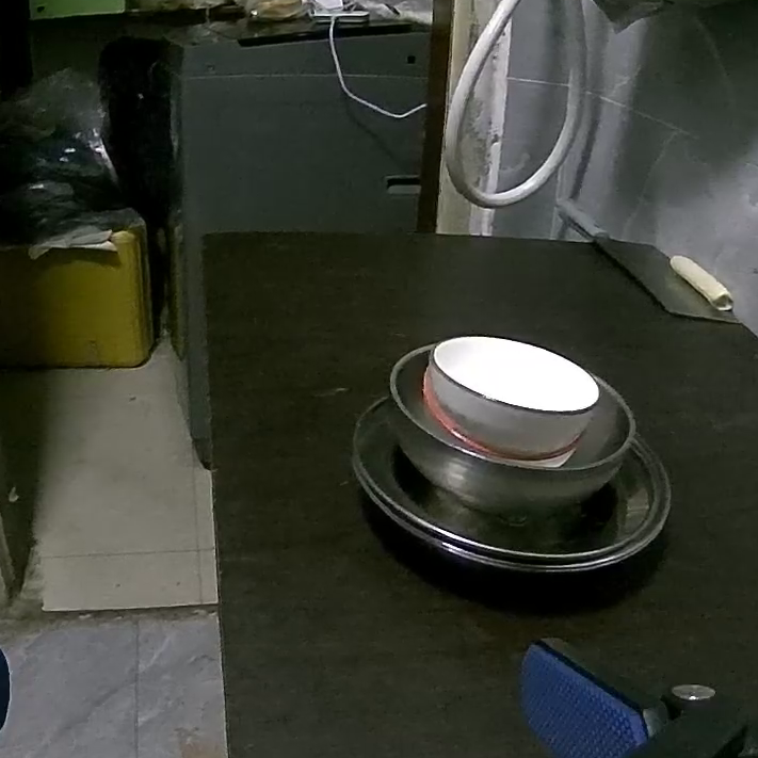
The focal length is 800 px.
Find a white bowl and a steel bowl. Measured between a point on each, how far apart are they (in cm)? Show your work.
White bowl: pixel (519, 400), depth ≈ 35.5 cm
Steel bowl: pixel (501, 486), depth ≈ 35.2 cm
Offset across the image ≈ 4.1 cm
Depth offset = 35.5 − 35.2 = 0.3 cm
Distance = √(offset across the image² + depth offset²) = √(4.1² + 0.3²) = 4.1 cm
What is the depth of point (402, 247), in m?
0.730
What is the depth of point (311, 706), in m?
0.302
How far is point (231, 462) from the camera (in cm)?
43.7
